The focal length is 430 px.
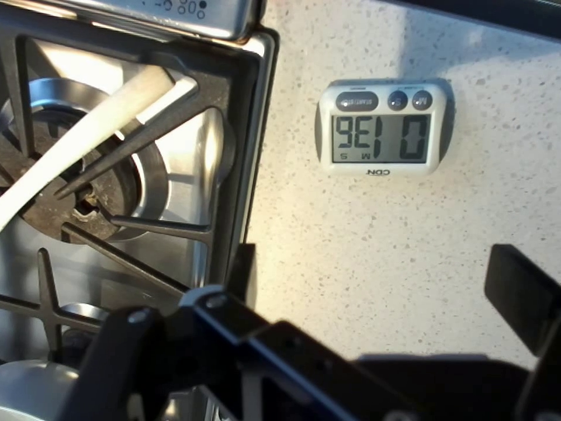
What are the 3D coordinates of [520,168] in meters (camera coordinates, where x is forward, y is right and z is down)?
(0.288, 0.163, -0.029)

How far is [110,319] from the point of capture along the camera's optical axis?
0.353 feet

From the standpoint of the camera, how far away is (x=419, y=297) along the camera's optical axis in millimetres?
356

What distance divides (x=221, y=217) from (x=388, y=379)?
0.223 meters

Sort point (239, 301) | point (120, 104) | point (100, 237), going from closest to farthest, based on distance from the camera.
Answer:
point (239, 301) → point (120, 104) → point (100, 237)

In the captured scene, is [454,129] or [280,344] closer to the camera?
[280,344]

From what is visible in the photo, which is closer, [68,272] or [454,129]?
[454,129]

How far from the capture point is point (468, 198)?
305mm

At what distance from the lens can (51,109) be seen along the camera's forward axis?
1.113 ft

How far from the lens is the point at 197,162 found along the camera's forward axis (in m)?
0.358

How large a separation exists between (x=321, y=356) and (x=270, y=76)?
0.740 feet

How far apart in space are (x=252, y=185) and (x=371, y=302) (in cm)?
14.8

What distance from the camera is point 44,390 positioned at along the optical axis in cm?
37.5

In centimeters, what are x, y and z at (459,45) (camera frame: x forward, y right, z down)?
(25.7, 10.7, -9.9)

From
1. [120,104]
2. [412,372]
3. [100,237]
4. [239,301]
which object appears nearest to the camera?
[412,372]

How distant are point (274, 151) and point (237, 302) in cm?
20.7

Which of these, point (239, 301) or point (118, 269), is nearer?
point (239, 301)

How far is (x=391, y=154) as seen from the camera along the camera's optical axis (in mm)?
278

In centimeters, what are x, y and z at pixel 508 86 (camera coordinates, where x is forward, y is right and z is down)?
(26.4, 14.1, -7.7)

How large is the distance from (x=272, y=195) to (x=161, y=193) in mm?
107

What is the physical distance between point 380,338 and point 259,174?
0.615ft

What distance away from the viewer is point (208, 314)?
110 mm

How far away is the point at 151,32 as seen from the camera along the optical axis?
10.34 inches
